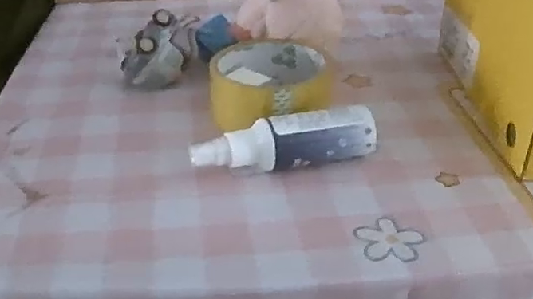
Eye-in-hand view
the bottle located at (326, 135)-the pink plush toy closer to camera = the bottle
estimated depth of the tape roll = 39.1 cm
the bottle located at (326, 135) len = 11.9 cm
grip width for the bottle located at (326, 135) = 3.3 cm
